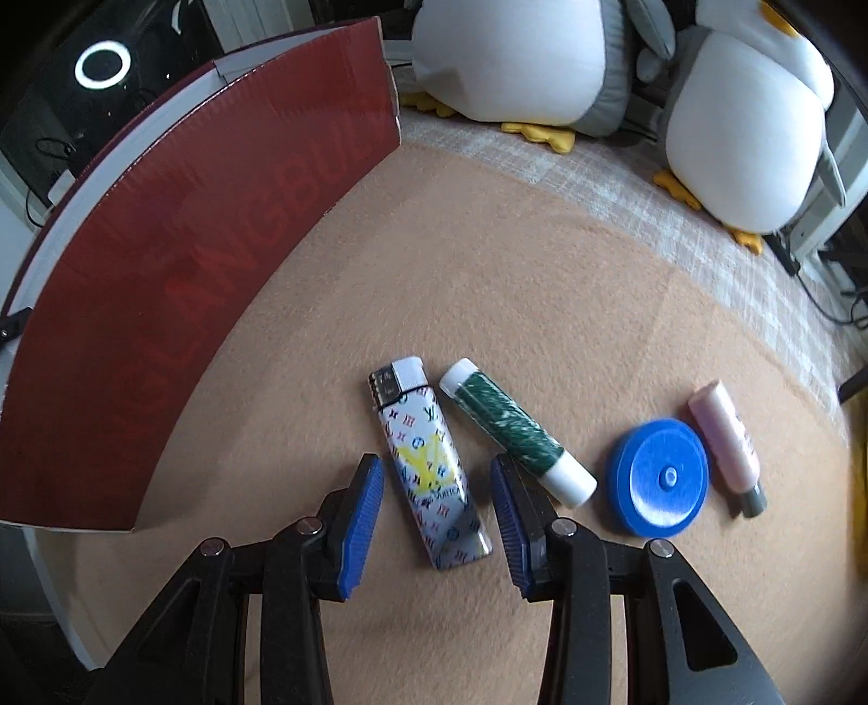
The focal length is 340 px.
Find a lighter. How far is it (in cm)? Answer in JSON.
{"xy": [432, 475], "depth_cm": 11.7}
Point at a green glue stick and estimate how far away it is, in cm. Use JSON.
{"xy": [468, 388], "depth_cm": 12.2}
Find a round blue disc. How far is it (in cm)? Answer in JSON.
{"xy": [658, 466], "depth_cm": 10.8}
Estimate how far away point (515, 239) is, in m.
0.162
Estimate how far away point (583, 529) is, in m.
0.073
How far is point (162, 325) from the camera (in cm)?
11.2
